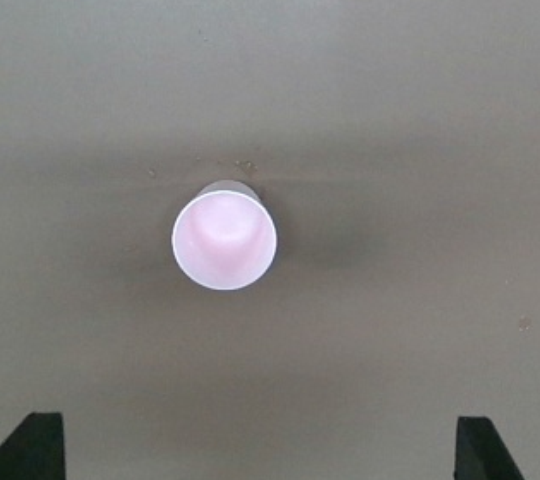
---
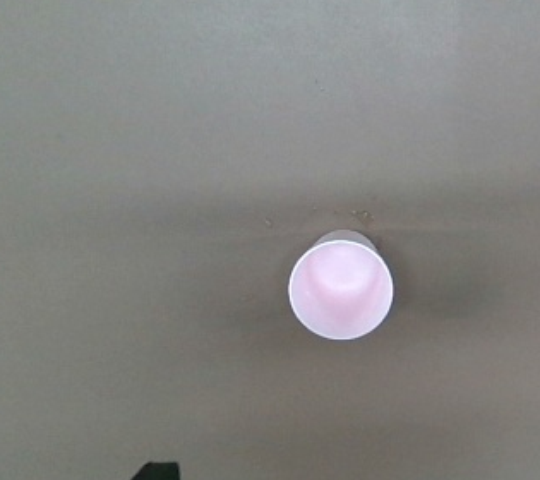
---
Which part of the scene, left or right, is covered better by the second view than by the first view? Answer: left
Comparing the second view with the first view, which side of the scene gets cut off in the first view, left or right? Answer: left
